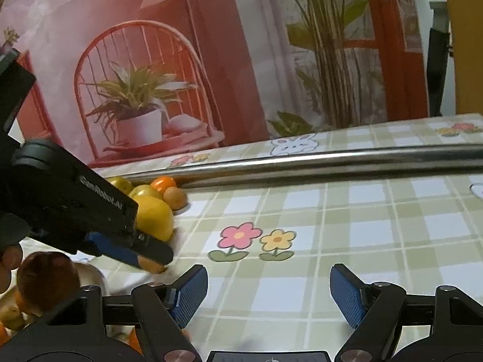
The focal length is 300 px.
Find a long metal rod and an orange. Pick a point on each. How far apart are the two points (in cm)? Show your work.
Long metal rod: pixel (433, 158), depth ≈ 27.7 cm
Orange: pixel (160, 184), depth ≈ 35.3 cm
Offset in the image plane ≈ 30.4 cm
Depth offset = 35.3 − 27.7 = 7.6 cm
Total distance = √(offset in the image plane² + depth offset²) = √(30.4² + 7.6²) = 31.3 cm
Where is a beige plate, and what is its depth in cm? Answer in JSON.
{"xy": [86, 273], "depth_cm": 23.0}
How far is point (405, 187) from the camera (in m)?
0.276
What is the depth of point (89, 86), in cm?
67.2
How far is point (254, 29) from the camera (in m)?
0.574
